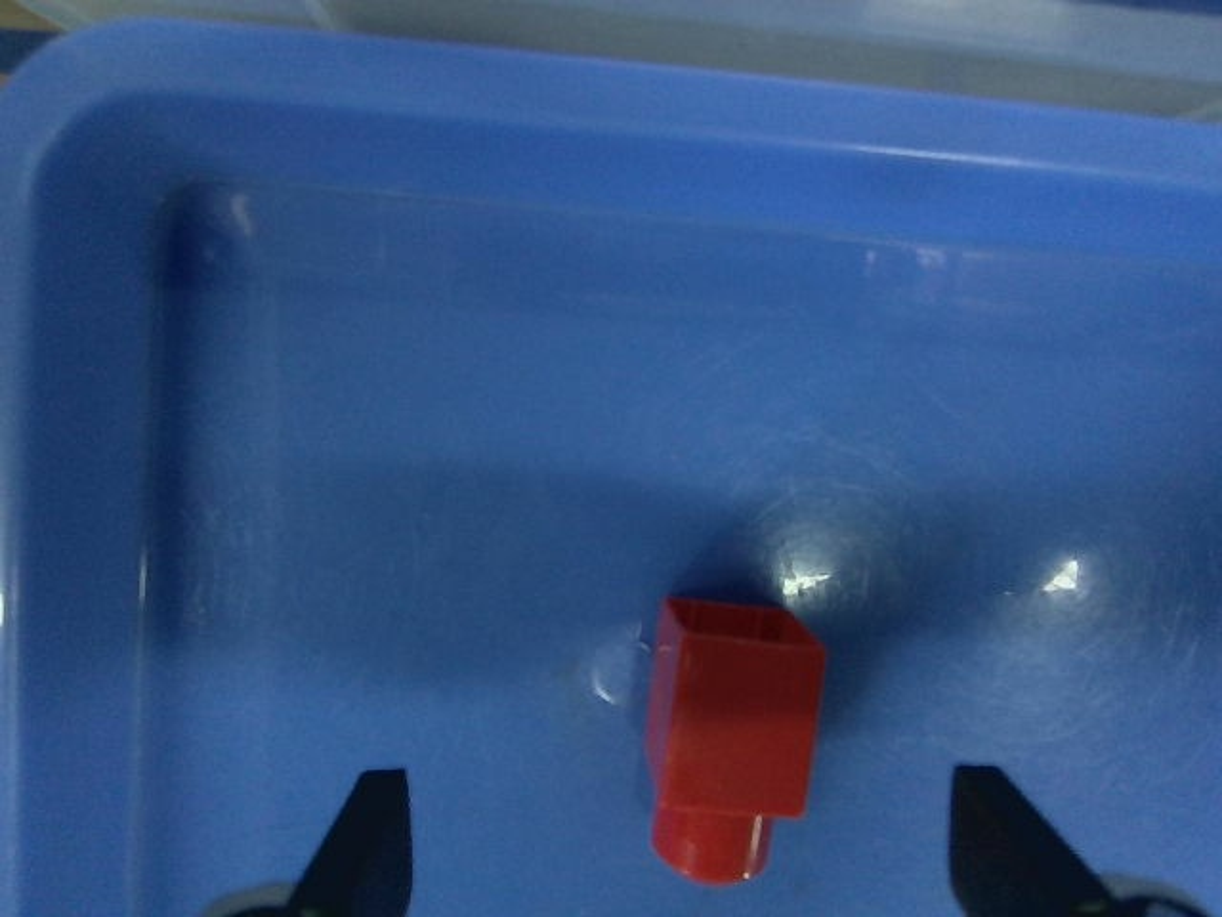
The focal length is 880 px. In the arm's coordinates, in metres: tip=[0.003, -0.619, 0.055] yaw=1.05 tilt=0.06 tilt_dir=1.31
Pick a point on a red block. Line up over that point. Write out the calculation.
Red block: at (736, 688)
Going straight down, the gripper lands at: (666, 721)
Gap right in the image ≈ 0.014 m
Gap up in the image ≈ 0.007 m
Image right, in the arm's axes = (cos(yaw), sin(yaw)) = (cos(1.05), sin(1.05)) = (0.498, 0.867)
Image up, in the arm's axes = (-sin(yaw), cos(yaw)) = (-0.867, 0.498)
Move = gap right × image right + gap up × image up = 0.014 × (0.498, 0.867) + 0.007 × (-0.867, 0.498) = (0.001, 0.016) m
New position = tip + move = (0.003, -0.619) + (0.001, 0.016) = (0.004, -0.603) m
Length of the move = √(0.001² + 0.016²) = 0.016 m
Lined up before moving (within 0.02 m)? 0.016 < 0.02, so yes
